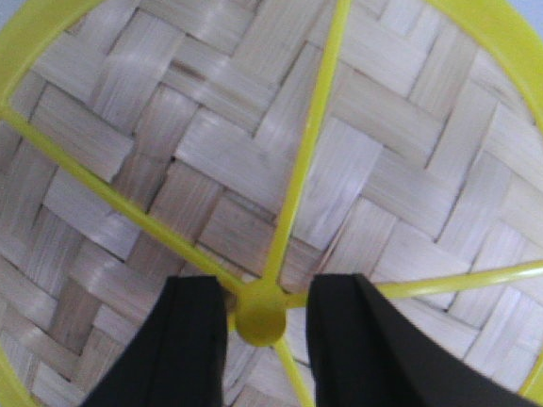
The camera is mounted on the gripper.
If you measured from the camera, how much farther would the point at (x=334, y=180) be than the point at (x=115, y=375)?
A) 0.4 inches B) 0.7 inches C) 2.1 inches D) 1.2 inches
C

What depth would a depth sensor at the camera report for the point at (x=291, y=27)?
A) 1.1 inches B) 2.4 inches C) 5.2 inches D) 0.5 inches
C

Give the depth of the point at (x=467, y=118) relative to the camera.
A) 0.7 inches B) 2.8 inches C) 1.4 inches D) 5.4 inches
D

Distance, the point at (x=227, y=90) to the point at (x=334, y=180)?
A) 0.9 inches B) 0.5 inches C) 0.3 inches D) 1.6 inches
D

